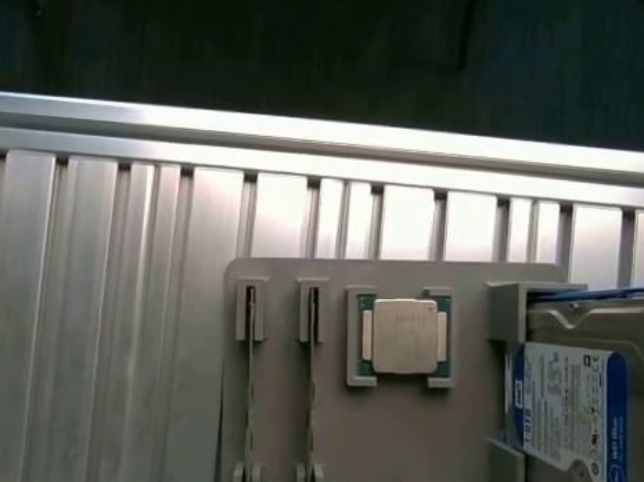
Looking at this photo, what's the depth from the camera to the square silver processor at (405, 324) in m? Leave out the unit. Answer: 0.317
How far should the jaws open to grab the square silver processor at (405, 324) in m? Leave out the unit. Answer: 0.037
